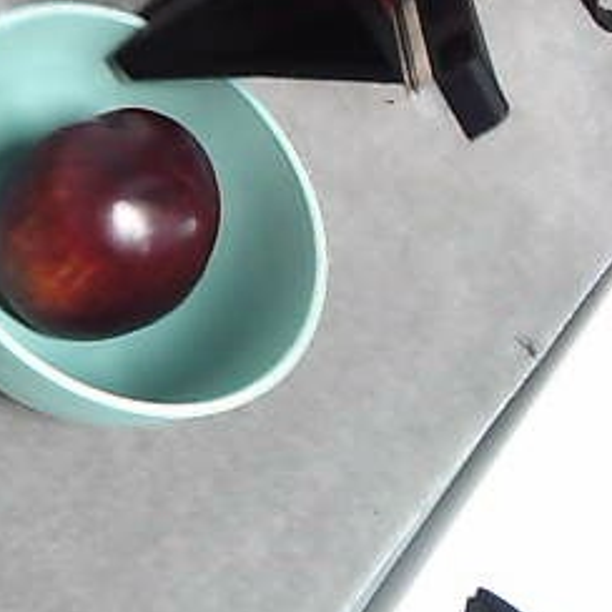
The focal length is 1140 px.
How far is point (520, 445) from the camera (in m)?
0.399
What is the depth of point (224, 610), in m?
0.328
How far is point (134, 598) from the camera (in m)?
0.317
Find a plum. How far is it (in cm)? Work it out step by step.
Pixel: (104, 224)
Edge pixels: (30, 323), (185, 129)
Size in pixels = √((185 - 30)² + (323 - 129)²) = 248 px
Actual size ≈ 6.8 cm
Distance from the camera = focal length × actual size / size in pixels = 1140 × 6.8 / 248 = 31.3 cm
